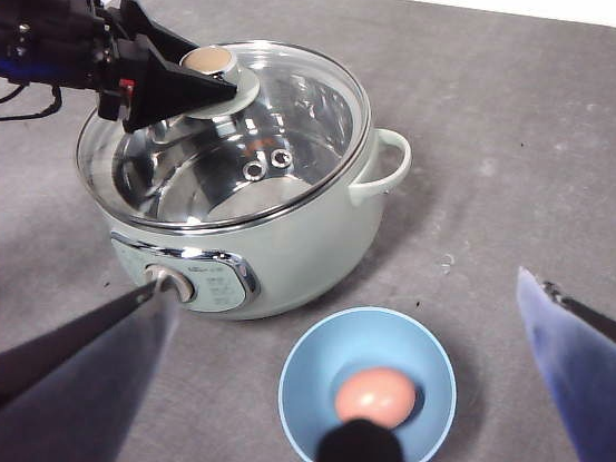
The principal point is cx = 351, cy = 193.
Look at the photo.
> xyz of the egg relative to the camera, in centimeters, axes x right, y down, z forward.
(1.6, 14.3, 35.6)
